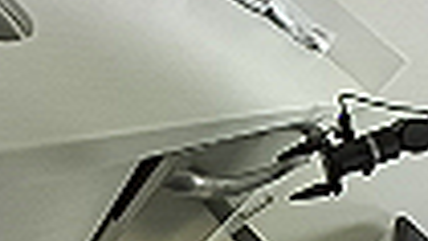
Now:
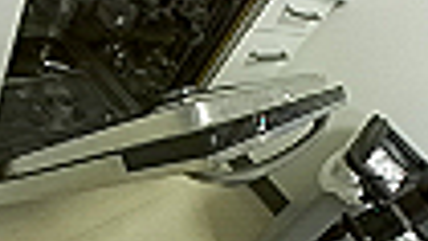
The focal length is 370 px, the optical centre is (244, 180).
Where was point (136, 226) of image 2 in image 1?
out of view
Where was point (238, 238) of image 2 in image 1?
out of view
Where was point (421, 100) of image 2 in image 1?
out of view
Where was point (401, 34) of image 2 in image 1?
hidden
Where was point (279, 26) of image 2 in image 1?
hidden
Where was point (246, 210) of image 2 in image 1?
out of view
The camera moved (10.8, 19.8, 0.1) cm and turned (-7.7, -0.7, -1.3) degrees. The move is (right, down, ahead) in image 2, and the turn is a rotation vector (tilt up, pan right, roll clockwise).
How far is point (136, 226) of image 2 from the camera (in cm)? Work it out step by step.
In image 1: out of view, so can't triangulate
Depth ≈ 124.5 cm
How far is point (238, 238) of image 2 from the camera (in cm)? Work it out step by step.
In image 1: out of view, so can't triangulate
Depth ≈ 150.8 cm
